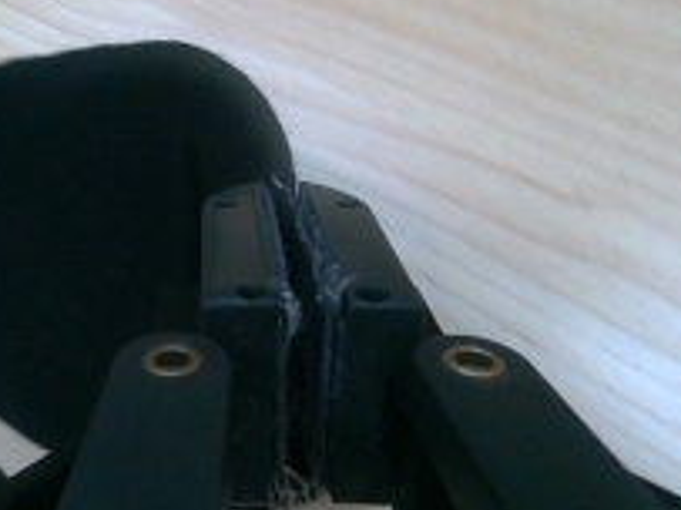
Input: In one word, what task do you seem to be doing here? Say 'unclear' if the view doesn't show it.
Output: Unclear
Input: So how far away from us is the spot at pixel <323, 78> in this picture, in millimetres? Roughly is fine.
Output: Roughly 224 millimeters
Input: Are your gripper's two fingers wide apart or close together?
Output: Close together, nearly shut
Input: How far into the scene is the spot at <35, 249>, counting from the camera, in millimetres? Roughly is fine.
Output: Roughly 198 millimeters
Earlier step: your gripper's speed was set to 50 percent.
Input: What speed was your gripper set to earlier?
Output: My gripper's speed was set to 50 percent.
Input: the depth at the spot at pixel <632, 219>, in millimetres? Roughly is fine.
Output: Roughly 211 millimeters
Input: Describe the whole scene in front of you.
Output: My dark two-fingered gripper reaches in from the bottom of the view, with frayed material along the inner edges of its fingers. Beyond it on the left is a large, smooth black object with a rounded outline, which I can't identify for sure. It rests on a pale surface with a wood-grain pattern.
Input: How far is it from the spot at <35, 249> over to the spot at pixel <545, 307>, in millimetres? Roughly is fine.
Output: Roughly 139 millimeters
